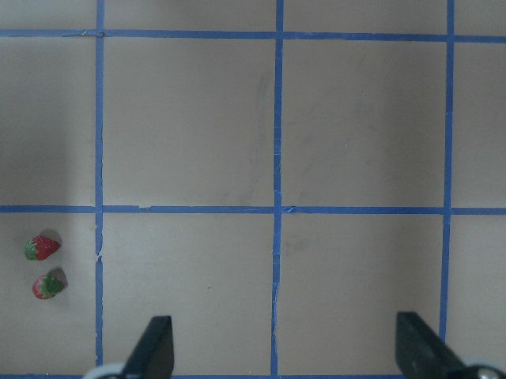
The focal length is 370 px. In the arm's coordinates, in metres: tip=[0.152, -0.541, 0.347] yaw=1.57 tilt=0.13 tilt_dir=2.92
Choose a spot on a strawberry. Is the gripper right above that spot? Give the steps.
Strawberry: at (39, 248)
Spot straight below the gripper: (258, 239)
Offset right in the image ≈ -0.287 m
Offset up in the image ≈ -0.003 m
Image right, in the arm's axes = (cos(yaw), sin(yaw)) = (cos(1.57), sin(1.57)) = (0.001, 1.000)
Image up, in the arm's axes = (-sin(yaw), cos(yaw)) = (-1.000, 0.001)
Move = offset right * image right + offset up * image up = -0.287 * (0.001, 1.000) + (-0.003) * (-1.000, 0.001) = (0.003, -0.287) m
New position = tip + move = (0.152, -0.541) + (0.003, -0.287) = (0.155, -0.828) m
Length of the move = sqrt(0.003^2 + (-0.287)^2) = 0.287 m
Lined up (within 0.02 m)? 0.287 >= 0.02, so no
